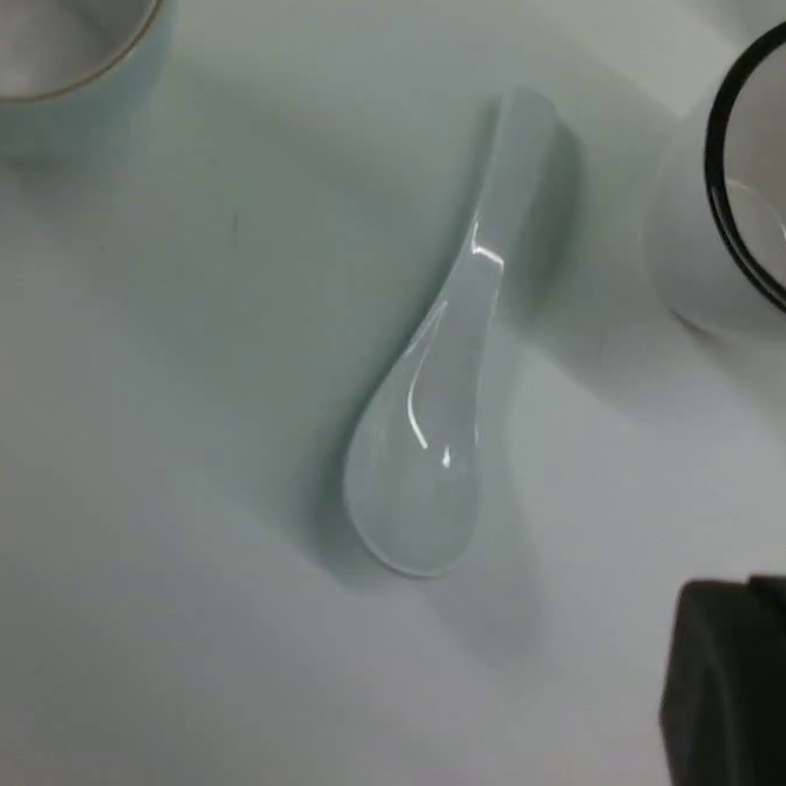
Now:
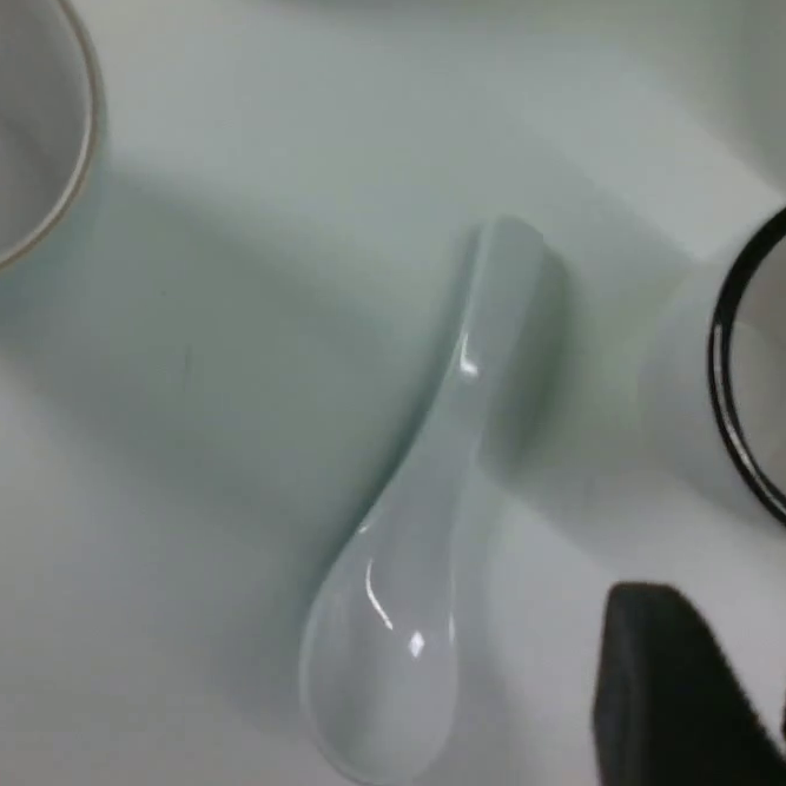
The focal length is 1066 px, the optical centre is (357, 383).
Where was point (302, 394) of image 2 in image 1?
[339, 247]
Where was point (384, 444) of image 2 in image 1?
[414, 292]
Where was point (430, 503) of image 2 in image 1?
[457, 344]
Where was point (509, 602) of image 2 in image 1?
[531, 432]
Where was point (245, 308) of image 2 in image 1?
[287, 171]
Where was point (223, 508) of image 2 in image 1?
[270, 347]
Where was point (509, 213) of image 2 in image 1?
[521, 89]
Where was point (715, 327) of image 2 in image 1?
[709, 128]
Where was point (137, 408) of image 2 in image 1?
[192, 259]
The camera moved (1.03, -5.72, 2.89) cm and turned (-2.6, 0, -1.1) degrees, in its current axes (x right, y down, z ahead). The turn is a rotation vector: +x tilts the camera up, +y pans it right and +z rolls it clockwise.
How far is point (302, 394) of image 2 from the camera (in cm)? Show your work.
In image 1: (339, 247)
Lens distortion: small
With the camera's turn undone = (339, 247) rotated by (2.6, 0, 1.1) degrees = (342, 197)
Parallax in y = 197 - 394 = -197 px
Pixels from centre = 197 - 383 = -186 px
Depth = (focal length × move down - pixels from centre × move ahead) / parallax = (1066 × (-5.72) - (-186) × 2.89) / (-197) = (-6097.52 - (-537.54)) / (-197) = -5559.98 / (-197) = 28.2 cm
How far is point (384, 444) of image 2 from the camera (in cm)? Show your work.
In image 1: (414, 292)
Lens distortion: small
With the camera's turn undone = (414, 292) rotated by (2.6, 0, 1.1) degrees = (416, 244)
Parallax in y = 244 - 444 = -200 px
Pixels from centre = 244 - 383 = -139 px
Depth = (focal length × move down - pixels from centre × move ahead) / parallax = (1066 × (-5.72) - (-139) × 2.89) / (-200) = (-6097.52 - (-401.71)) / (-200) = -5695.81 / (-200) = 28.5 cm
